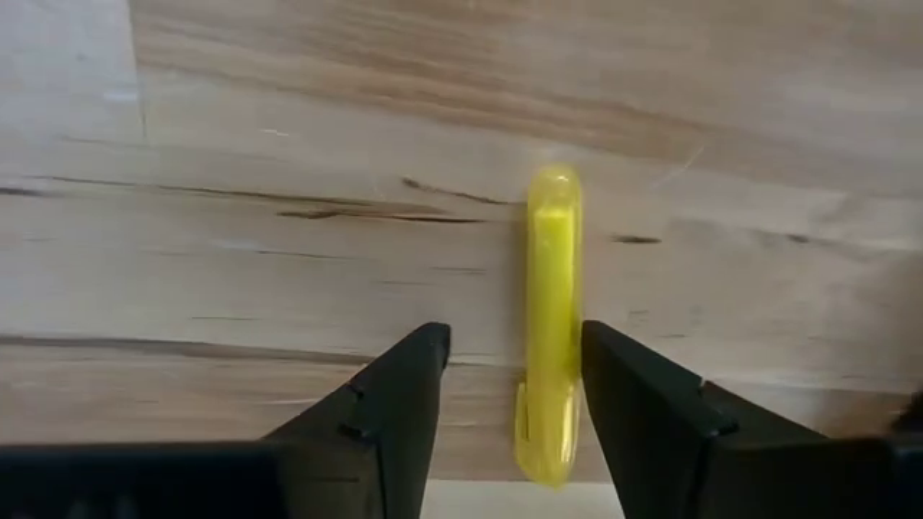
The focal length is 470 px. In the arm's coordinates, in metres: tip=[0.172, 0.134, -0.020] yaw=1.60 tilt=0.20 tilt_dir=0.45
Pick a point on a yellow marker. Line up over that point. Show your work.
Yellow marker: at (550, 389)
Where the gripper would land: (513, 338)
Offset right in the picture ≈ 0.008 m
Offset up in the picture ≈ -0.006 m
Picture right, in the arm's axes = (cos(yaw), sin(yaw)) = (cos(1.60), sin(1.60)) = (-0.029, 1.000)
Picture up, in the arm's axes = (-sin(yaw), cos(yaw)) = (-1.000, -0.029)
Move = offset right * picture right + offset up * picture up = 0.008 * (-0.029, 1.000) + (-0.006) * (-1.000, -0.029) = (0.006, 0.008) m
New position = tip + move = (0.172, 0.134) + (0.006, 0.008) = (0.178, 0.142) m
Distance to move = sqrt(0.006^2 + 0.008^2) = 0.010 m
Lined up before moving (within 0.02 m)? 0.010 < 0.02, so yes
